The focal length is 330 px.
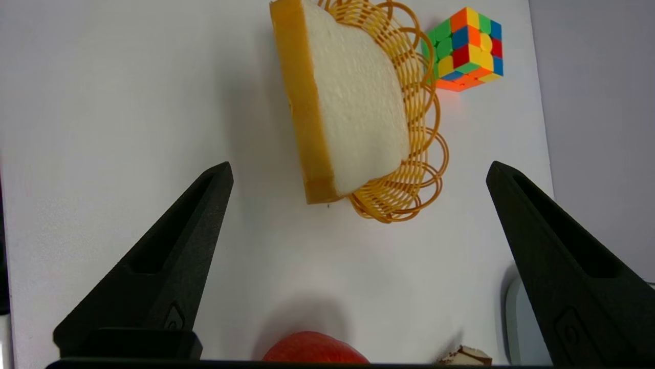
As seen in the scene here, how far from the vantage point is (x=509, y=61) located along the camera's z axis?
1.480ft

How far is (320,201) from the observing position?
7.13 inches

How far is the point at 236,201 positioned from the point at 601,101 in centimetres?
47.6

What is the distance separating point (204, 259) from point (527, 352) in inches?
17.54

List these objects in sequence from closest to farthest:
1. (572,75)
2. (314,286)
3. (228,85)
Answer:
(228,85)
(314,286)
(572,75)

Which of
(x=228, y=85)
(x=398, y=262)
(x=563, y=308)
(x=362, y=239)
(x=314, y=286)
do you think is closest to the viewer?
(x=563, y=308)

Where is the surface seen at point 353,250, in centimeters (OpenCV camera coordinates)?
(2.0, 5.5, 28.3)

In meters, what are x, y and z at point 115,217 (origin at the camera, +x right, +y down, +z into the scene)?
(-0.127, 0.018, 0.195)

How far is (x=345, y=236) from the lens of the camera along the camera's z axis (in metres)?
0.280

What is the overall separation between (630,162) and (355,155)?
1.354ft

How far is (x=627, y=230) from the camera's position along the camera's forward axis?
0.410 m

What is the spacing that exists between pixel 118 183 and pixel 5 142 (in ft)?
0.178

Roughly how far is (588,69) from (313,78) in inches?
17.71

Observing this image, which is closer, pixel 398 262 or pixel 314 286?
pixel 314 286

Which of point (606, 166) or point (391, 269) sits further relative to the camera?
point (606, 166)

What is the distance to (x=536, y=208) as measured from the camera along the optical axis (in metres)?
0.090

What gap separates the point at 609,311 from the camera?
6.3 cm

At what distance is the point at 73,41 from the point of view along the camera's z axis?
19.2cm

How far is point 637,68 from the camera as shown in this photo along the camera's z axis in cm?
39.6

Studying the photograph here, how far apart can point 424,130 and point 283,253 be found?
0.509ft

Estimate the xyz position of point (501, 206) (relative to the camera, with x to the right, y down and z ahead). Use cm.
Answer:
(5.5, 0.6, 10.6)

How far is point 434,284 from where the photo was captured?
0.332 metres
